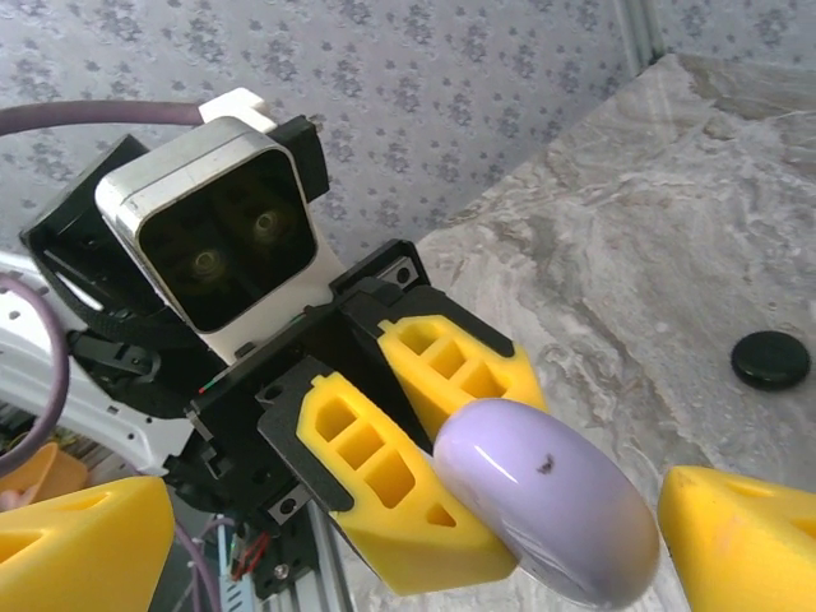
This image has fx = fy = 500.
Is the black disc at (770, 360) sitting left or right of the fingertips?
Answer: right
Robot, how far forward along the gripper's axis is the black disc at (770, 360) from your fingertips? (in mm)
Answer: 241
